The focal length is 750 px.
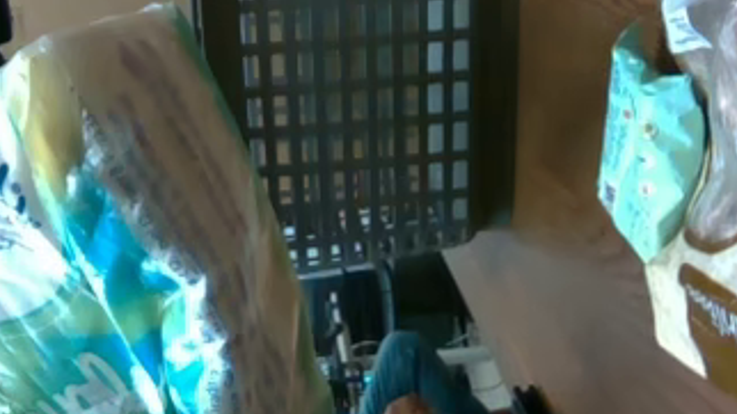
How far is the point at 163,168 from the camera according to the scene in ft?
0.255

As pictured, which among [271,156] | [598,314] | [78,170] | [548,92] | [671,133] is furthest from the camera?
[271,156]

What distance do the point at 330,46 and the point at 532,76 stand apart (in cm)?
17.0

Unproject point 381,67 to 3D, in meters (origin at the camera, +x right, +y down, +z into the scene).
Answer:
(0.009, -0.121, 0.648)

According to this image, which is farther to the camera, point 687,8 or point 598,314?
point 598,314

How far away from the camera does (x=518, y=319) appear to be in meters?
0.724

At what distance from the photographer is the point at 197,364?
0.251 feet

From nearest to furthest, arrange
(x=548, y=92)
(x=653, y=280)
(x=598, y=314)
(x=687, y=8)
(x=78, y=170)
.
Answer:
(x=78, y=170) → (x=687, y=8) → (x=653, y=280) → (x=598, y=314) → (x=548, y=92)

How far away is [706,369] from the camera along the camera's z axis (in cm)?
38.1

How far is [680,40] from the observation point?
343 millimetres

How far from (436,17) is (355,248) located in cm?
21.9

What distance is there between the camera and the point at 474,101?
2.231 ft

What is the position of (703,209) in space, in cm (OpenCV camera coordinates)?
(15.0, 0.1, 35.9)

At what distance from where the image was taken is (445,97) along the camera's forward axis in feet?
2.205

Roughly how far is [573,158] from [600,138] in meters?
0.054

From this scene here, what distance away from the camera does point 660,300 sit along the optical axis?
1.323ft

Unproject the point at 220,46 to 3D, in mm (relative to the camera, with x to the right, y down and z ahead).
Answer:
(-123, -133, 605)

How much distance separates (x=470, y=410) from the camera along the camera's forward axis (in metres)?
2.430

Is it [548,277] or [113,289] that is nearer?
[113,289]

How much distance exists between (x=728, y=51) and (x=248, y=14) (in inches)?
15.47

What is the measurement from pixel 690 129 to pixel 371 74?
0.322m

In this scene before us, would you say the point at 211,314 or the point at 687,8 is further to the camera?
the point at 687,8

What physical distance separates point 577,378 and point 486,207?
7.44 inches
